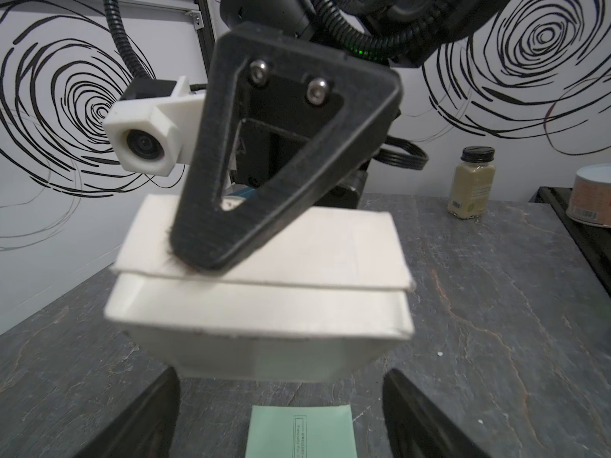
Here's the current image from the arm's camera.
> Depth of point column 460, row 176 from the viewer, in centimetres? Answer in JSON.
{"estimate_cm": 45.2}
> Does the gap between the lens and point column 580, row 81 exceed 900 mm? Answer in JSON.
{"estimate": false}
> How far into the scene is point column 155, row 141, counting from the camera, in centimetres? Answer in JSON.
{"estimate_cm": 13.6}
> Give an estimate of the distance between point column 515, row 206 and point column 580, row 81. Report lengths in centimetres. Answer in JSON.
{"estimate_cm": 19.9}
